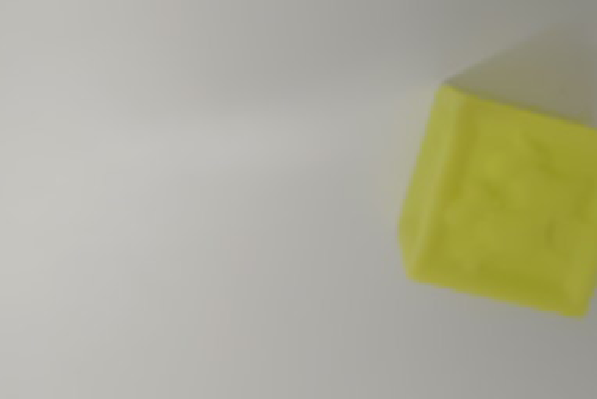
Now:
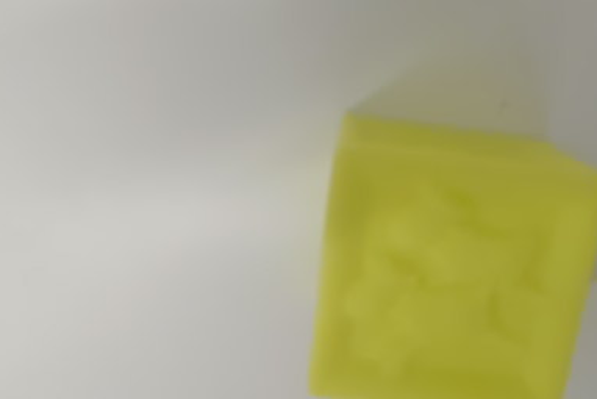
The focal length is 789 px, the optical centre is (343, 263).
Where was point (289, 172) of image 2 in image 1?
[392, 123]
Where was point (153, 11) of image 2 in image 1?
out of view
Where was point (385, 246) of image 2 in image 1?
[481, 175]
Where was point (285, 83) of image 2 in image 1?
[400, 53]
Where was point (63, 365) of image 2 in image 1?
[191, 253]
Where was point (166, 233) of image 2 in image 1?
[289, 159]
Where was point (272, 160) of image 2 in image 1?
[380, 111]
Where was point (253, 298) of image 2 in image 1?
[348, 217]
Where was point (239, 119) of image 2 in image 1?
[361, 77]
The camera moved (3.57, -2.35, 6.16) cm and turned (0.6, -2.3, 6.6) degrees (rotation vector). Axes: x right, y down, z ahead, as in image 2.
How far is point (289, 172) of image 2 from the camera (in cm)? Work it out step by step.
In image 1: (392, 123)
Lens distortion: small
Corrected for the turn = (392, 123) rotated by (-0.6, 2.3, -6.6) degrees = (408, 125)
Parallax in x = 408 - 289 = 119 px
Pixels from centre = 408 - 343 = 65 px
Depth = (focal length * move right - pixels from centre * move ahead) / parallax = (789 * 3.57 - 65 * 6.16) / 119 = (2816.73 - 400.4) / 119 = 2416.33 / 119 = 20.3 cm
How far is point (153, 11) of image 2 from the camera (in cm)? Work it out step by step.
In image 1: out of view, so can't triangulate
Estimated depth ~ 19.3 cm
